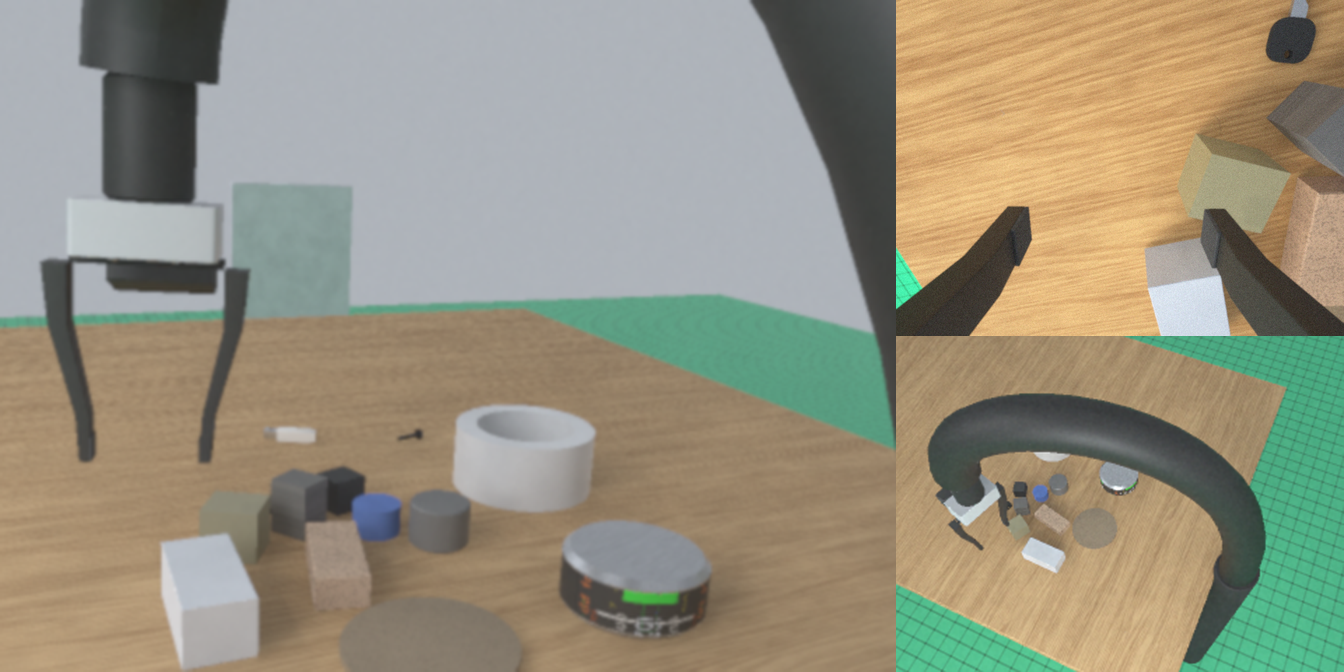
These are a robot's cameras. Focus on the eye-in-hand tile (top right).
(1) Does the hand's line of travel pass the block @ [1230, 182] at a distance of 3 centimeters or less?
[1] No
[2] Yes
Solution: 1
(2) how much left or right till im lined up with the box @ [1317, 238]
[1] left 10 centimeters
[2] right 10 centimeters
Solution: 2
(3) In which direction and by how much should the end effector translate sideways to align with the key @ [1291, 35]?
[1] left 8 centimeters
[2] right 8 centimeters
Solution: 2
(4) Gripper-frame vertical error to the key @ [1291, 35]?
[1] down 6 centimeters
[2] up 6 centimeters
Solution: 2
(5) If the hand keeps moving straight where it points, how far until the fingertips are level with the box @ [1317, 238]?
[1] 4 centimeters
[2] 6 centimeters
Solution: 1
